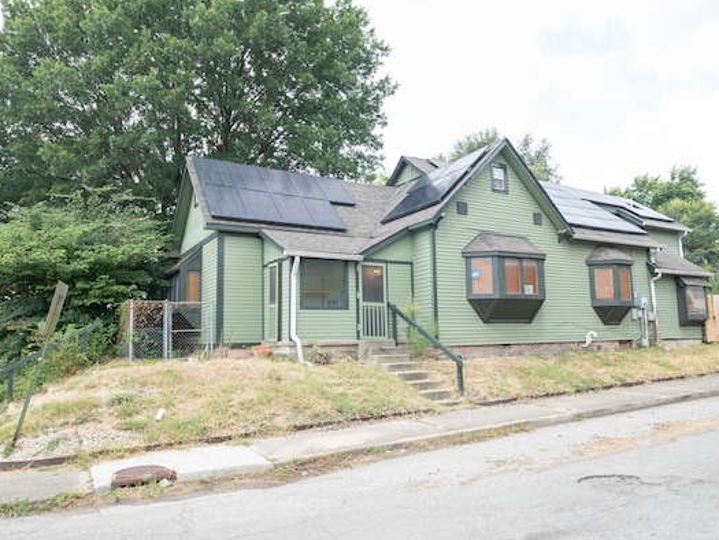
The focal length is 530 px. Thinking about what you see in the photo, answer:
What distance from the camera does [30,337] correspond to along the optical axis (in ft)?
44.7

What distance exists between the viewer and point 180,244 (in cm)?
1944

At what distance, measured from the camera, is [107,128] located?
2359cm

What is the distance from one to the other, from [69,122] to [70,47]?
3.20 m

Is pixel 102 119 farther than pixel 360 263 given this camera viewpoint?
Yes

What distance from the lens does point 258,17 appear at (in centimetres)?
2349

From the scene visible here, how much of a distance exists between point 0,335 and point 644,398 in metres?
16.5

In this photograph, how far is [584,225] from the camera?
17.7m

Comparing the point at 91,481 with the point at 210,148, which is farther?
the point at 210,148

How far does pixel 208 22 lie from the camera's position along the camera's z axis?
74.2 feet

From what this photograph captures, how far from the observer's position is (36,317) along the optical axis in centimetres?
1469

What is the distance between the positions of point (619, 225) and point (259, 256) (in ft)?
43.0

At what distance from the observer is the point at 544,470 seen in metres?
5.97

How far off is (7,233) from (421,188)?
1159 centimetres

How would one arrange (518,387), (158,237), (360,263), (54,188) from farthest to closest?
1. (54,188)
2. (158,237)
3. (360,263)
4. (518,387)

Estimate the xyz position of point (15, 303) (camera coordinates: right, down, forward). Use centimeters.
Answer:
(-952, 94, 1508)

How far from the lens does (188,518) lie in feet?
16.2

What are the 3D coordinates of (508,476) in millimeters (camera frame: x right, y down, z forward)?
(1685, 2322, 5831)

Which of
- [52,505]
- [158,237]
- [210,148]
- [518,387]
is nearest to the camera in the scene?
[52,505]

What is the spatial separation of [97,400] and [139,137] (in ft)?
53.4

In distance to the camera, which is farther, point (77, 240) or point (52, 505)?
point (77, 240)

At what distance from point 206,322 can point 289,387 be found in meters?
6.20

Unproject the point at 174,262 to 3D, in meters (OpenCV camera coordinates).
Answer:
(-6.65, -0.27, 19.34)
